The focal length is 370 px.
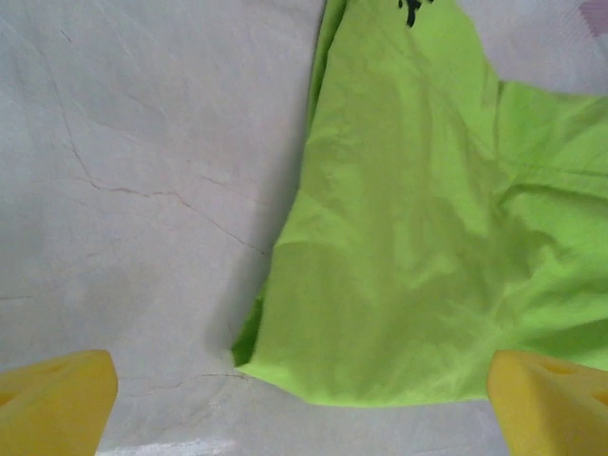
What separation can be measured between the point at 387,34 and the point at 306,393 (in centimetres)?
23.1

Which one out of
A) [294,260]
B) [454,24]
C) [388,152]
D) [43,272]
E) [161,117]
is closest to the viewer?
[43,272]

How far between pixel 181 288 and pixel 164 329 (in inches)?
0.80

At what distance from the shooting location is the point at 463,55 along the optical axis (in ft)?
0.964

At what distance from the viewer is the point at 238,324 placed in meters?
0.199

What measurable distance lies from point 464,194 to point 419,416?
0.610ft

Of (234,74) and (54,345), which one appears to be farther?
(234,74)

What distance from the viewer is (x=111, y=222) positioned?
0.160 meters

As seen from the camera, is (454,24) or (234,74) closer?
(234,74)

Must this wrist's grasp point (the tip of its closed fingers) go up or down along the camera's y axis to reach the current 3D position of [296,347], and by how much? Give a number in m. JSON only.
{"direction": "down", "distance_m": 0.026}

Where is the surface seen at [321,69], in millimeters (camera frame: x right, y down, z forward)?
(14, -97, 227)

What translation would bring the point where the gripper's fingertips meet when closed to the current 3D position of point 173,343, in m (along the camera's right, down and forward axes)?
(-0.060, 0.019, 0.084)

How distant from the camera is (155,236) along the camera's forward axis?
0.564 ft

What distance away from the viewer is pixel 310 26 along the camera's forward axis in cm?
23.0

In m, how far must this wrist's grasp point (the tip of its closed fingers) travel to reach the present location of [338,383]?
0.134

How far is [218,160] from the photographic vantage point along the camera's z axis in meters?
0.192

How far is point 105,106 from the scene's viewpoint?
0.522 feet

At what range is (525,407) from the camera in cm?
8.0

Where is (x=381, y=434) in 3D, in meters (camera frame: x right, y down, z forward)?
(0.060, 0.150, 0.270)

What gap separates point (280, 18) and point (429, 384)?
10.13 inches

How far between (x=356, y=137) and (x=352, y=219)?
5.1cm

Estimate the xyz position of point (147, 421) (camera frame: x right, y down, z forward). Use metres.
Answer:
(-0.069, 0.088, 0.169)

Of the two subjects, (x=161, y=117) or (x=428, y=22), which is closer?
(x=161, y=117)

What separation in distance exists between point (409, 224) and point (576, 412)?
208 millimetres

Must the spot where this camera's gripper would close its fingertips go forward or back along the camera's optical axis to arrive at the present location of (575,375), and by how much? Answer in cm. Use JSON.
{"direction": "back", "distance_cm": 1.8}

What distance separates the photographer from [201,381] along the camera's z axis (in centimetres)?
18.5

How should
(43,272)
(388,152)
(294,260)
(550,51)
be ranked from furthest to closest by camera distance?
(550,51), (388,152), (294,260), (43,272)
